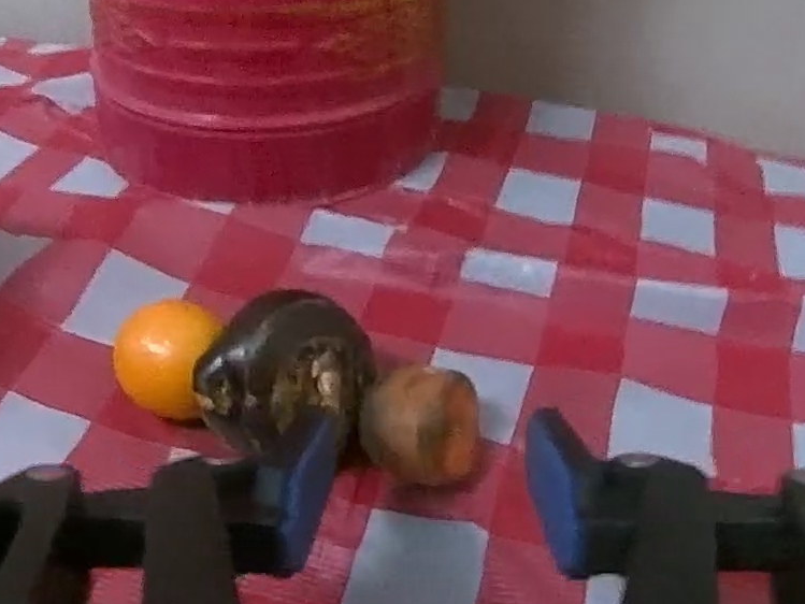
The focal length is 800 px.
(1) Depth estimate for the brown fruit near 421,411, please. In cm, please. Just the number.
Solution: 18.5
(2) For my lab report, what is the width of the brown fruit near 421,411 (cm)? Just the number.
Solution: 2.9
